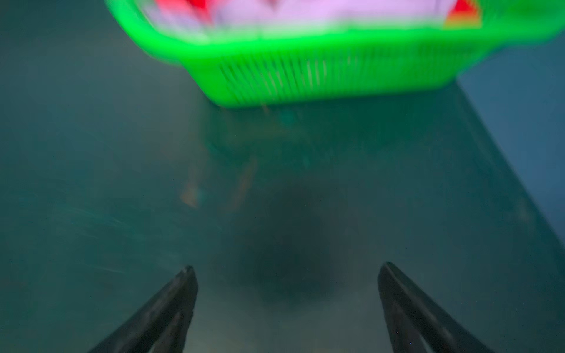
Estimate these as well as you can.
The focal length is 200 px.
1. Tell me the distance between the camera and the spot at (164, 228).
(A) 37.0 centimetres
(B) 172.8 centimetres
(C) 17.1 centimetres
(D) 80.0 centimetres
C
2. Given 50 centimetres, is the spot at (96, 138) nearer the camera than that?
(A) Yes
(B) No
A
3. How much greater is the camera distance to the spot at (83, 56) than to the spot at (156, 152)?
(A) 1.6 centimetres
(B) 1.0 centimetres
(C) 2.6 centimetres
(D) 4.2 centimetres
D
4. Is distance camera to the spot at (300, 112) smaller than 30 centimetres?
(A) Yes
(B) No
A
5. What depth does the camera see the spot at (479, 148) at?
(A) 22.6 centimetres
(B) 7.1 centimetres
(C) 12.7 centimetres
A
